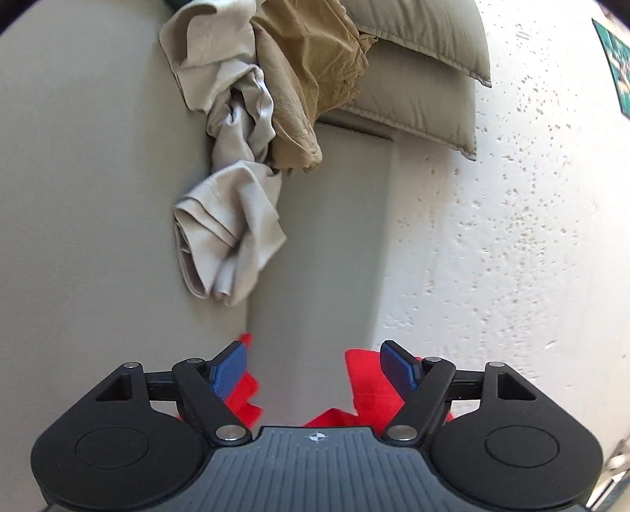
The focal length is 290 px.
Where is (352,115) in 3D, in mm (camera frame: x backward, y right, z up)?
(-486, 62, 300)

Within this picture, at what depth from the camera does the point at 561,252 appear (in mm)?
606

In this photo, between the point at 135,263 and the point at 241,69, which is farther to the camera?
the point at 241,69

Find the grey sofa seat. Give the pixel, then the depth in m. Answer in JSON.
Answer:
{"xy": [79, 197], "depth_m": 0.111}

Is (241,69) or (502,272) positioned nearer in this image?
(241,69)

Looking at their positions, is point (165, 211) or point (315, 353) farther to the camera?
point (315, 353)

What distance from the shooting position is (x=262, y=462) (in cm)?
5.0

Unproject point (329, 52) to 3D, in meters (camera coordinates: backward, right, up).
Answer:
(-0.289, 0.013, 0.281)

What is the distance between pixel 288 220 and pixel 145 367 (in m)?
0.353

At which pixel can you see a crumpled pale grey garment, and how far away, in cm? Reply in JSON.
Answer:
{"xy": [232, 221], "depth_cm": 27.2}

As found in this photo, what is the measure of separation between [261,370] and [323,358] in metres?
0.125

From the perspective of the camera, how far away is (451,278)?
0.658 meters

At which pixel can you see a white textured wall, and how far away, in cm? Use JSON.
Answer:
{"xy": [512, 236], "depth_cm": 62.2}

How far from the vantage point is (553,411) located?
0.054 m

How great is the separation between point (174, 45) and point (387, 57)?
0.364 m

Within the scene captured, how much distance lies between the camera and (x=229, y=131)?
0.232 meters

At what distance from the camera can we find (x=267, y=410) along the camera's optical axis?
1.809 ft

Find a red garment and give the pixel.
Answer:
(370, 384)

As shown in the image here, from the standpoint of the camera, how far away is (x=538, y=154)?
57.2cm

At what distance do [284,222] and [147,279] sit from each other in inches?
12.67

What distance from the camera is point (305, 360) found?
1.815ft

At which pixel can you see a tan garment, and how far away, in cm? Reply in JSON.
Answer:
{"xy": [307, 79], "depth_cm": 30.8}
